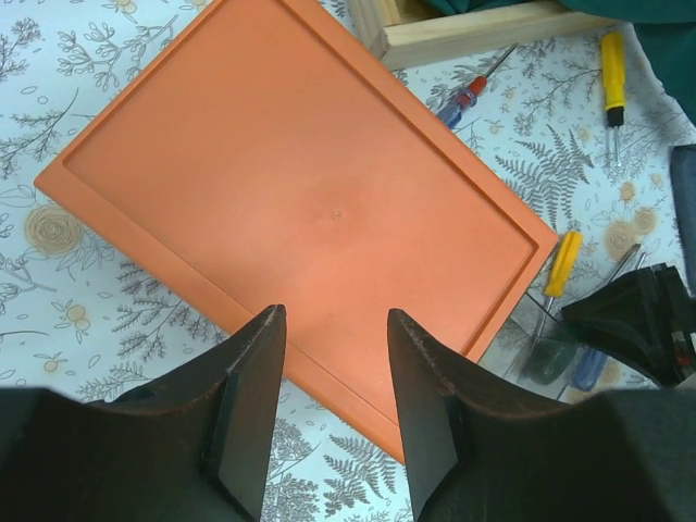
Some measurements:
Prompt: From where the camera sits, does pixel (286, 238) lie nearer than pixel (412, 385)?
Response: No

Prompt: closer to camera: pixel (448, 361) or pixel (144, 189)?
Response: Pixel (448, 361)

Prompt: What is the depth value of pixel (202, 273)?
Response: 20.6 cm

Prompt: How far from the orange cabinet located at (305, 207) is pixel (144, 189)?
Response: 7.7 cm

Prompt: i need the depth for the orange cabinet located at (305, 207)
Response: 22.1 cm

